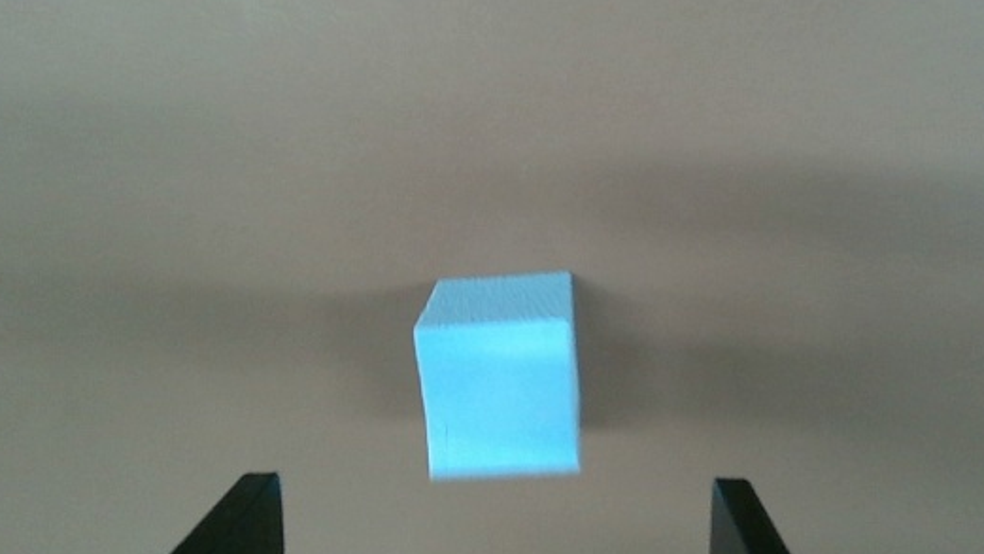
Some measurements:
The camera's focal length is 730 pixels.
the blue block @ (495, 346) width across (cm): 6
depth at the blue block @ (495, 346) (cm): 27
